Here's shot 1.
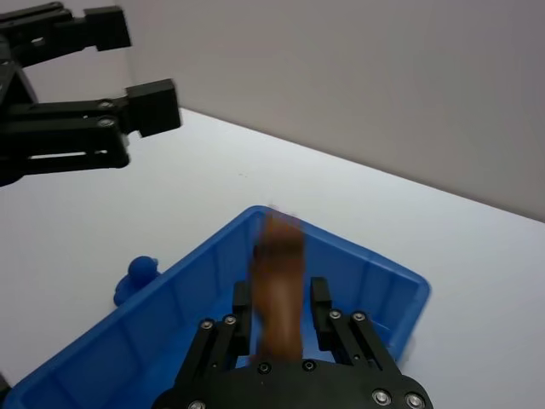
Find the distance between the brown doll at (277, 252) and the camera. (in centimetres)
16.7 centimeters.

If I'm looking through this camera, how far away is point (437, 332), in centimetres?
30.5 centimeters.

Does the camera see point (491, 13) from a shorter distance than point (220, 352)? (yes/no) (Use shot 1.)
No.

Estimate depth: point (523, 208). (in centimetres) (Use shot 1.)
44.2 centimeters.

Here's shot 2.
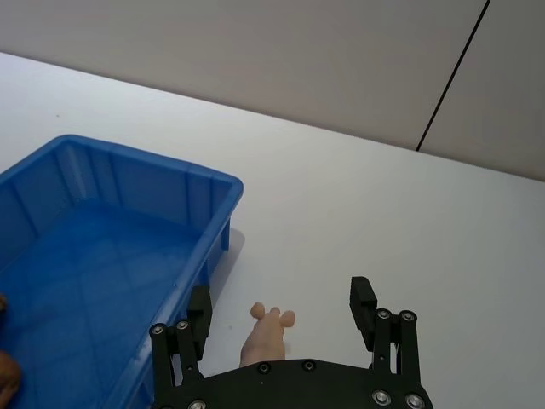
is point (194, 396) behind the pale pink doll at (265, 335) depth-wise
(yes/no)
No.

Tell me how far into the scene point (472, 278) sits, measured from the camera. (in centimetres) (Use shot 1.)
35.6 centimeters.

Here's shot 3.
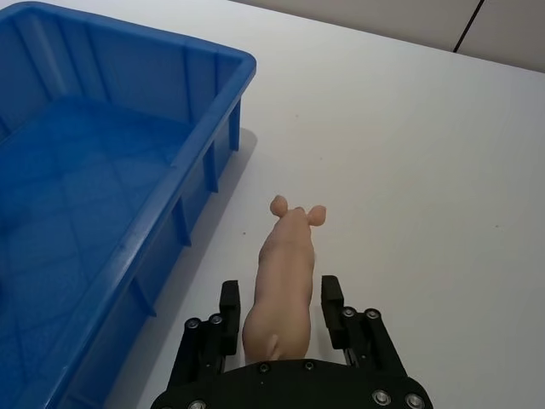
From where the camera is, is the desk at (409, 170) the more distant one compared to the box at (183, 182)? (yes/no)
Yes.

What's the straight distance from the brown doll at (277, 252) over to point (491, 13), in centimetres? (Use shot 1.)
39.0 centimeters.

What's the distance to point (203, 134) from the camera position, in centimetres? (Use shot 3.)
17.7 centimeters.

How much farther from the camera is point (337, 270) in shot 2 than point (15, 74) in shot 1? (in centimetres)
19.8 centimeters.

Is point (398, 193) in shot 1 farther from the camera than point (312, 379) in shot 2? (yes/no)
Yes.

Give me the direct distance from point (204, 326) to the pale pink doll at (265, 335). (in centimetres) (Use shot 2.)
7.7 centimeters.

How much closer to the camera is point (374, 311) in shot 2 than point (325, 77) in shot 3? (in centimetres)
20.4 centimeters.

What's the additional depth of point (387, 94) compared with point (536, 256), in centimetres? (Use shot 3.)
11.2 centimeters.

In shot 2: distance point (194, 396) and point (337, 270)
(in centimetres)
23.7 centimeters.

